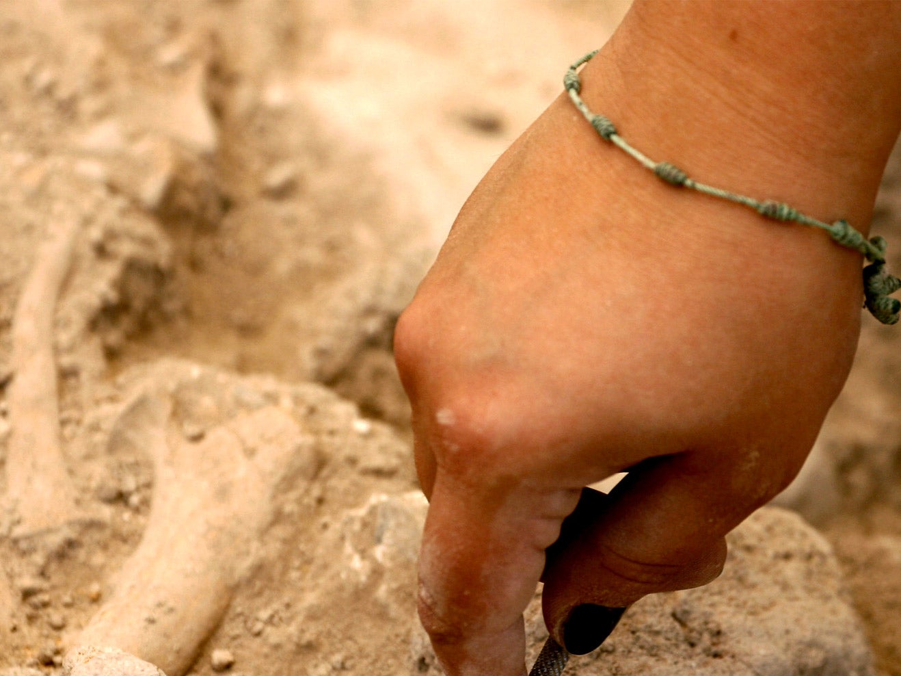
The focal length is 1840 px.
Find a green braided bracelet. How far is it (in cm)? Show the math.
Position in the image: (764, 208)
Opposite edges: (565, 89), (898, 289)
Size in pixels = sqrt((898 - 565)**2 + (289 - 89)**2) = 388 px
Actual size ~ 6.2 cm
Depth = focal length * actual size / size in pixels = 1840 * 6.2 / 388 = 29.4 cm
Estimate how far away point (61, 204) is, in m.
0.45
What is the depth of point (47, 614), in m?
0.38
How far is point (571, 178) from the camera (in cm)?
28.7
